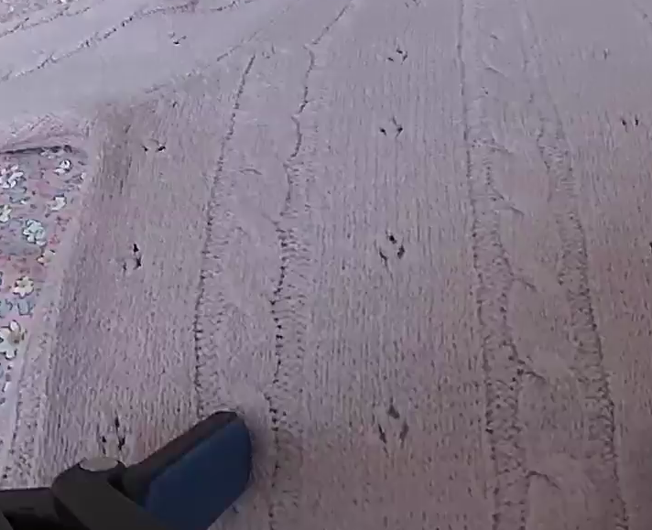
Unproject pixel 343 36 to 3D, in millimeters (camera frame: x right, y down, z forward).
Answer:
(5, -92, 267)

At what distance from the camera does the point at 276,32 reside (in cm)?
28.0

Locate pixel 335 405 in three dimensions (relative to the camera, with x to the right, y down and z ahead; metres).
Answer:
(0.002, 0.032, 0.157)

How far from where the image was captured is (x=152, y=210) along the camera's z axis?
21.7 cm

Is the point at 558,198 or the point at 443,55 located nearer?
the point at 558,198

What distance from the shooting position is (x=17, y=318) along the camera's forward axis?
0.650 ft

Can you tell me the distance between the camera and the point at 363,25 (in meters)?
0.271

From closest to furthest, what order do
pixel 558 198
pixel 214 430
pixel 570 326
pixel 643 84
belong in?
pixel 214 430, pixel 570 326, pixel 558 198, pixel 643 84

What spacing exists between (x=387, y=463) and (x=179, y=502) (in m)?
0.052

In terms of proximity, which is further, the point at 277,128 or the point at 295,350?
the point at 277,128

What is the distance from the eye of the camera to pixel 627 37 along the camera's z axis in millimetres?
238

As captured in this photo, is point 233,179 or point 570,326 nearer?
point 570,326

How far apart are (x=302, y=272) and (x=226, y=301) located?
0.022 metres

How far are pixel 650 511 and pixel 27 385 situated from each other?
0.162m

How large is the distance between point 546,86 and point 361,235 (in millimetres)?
90

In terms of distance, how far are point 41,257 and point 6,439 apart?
0.217 ft

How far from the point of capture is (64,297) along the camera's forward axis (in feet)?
0.653

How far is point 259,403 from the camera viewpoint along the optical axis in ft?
0.530

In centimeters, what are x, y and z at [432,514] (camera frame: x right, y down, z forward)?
(2.1, 5.2, 13.4)

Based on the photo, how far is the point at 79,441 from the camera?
165mm

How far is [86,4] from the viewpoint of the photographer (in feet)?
1.154

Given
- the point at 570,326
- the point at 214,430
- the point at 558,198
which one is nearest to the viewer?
the point at 214,430

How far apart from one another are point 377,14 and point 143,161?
11.6 centimetres
